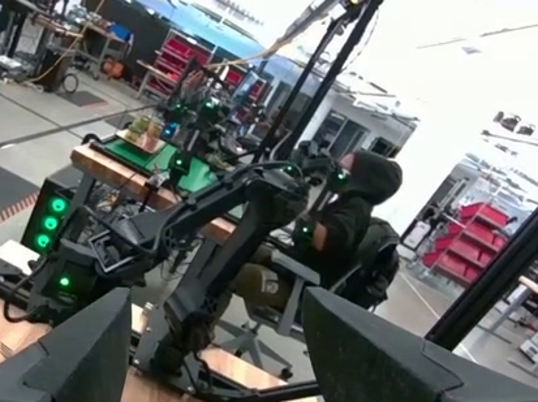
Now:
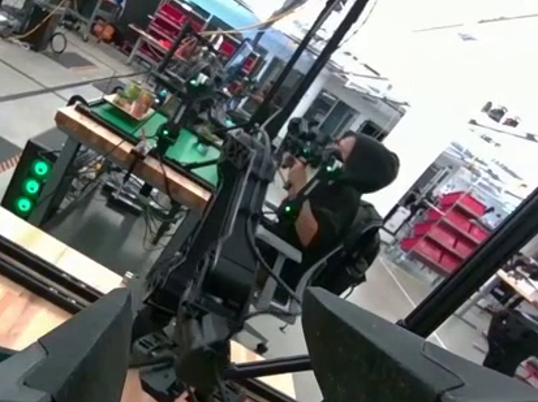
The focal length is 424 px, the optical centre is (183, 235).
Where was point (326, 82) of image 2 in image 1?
[333, 103]
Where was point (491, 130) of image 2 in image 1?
[506, 139]
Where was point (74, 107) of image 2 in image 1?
[89, 145]
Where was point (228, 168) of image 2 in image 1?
moved
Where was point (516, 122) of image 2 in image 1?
[531, 130]
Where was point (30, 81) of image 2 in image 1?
[45, 121]
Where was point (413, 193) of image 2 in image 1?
[431, 207]
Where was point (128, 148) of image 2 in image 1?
[141, 181]
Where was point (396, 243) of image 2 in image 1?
[418, 259]
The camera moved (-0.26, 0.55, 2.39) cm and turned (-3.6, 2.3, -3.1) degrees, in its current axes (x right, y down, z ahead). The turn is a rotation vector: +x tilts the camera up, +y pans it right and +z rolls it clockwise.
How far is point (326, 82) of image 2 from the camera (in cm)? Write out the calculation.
Match in image 1: (333, 103)
Lens distortion: small
Without the rotation = (333, 103) rotated by (3.6, -2.3, 3.1) degrees = (325, 83)
Parallax in x = 325 − 326 = -1 px, too small to triangulate
Depth by eye ≈ 537.7 cm
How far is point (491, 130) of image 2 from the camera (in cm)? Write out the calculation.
Match in image 1: (506, 139)
Lens distortion: small
Without the rotation = (506, 139) rotated by (3.6, -2.3, 3.1) degrees = (490, 131)
Parallax in x = 490 − 491 = -1 px, too small to triangulate
Depth by eye ≈ 478.2 cm
